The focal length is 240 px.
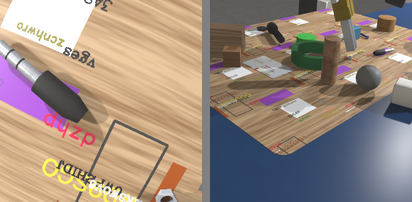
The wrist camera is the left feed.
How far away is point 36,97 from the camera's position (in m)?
0.120

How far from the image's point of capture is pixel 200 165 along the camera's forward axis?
4.53 inches

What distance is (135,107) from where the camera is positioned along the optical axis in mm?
115

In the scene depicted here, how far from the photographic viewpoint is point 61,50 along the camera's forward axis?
11.6 centimetres

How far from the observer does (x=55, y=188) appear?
12.5 centimetres

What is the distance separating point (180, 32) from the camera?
109mm
